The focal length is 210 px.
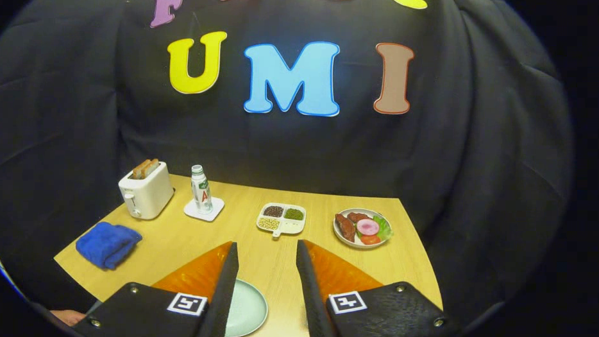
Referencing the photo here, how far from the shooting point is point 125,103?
32.57 inches

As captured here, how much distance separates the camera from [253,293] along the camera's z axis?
0.383m

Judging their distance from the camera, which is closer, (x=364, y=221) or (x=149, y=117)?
(x=364, y=221)

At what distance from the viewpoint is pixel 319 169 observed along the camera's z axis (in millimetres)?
835

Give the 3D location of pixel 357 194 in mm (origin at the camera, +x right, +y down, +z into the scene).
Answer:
(248, 127, 863)

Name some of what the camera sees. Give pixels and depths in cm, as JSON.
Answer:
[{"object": "blue cloth", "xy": [108, 244], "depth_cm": 35.7}, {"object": "white toaster", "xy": [145, 190], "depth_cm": 55.3}, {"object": "wooden table", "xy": [413, 257], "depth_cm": 51.2}, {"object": "small bottle", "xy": [199, 187], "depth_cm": 63.4}, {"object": "pale green plate", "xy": [247, 308], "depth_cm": 35.1}]

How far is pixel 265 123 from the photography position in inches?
30.95

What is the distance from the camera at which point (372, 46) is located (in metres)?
0.609

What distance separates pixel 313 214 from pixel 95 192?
50.88 inches

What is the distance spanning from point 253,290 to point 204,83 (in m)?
0.859

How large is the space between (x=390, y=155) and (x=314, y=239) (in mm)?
462

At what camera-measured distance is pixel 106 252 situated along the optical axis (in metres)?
0.330

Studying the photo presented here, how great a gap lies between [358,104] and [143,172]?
2.688ft

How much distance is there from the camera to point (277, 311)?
0.357m

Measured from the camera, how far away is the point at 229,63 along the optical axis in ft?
2.295

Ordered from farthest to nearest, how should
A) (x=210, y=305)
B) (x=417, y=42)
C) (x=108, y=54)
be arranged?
(x=108, y=54)
(x=417, y=42)
(x=210, y=305)

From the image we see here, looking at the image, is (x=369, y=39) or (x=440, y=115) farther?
(x=440, y=115)

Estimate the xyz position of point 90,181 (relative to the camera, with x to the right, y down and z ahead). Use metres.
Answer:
(-1.233, 0.106, 0.783)
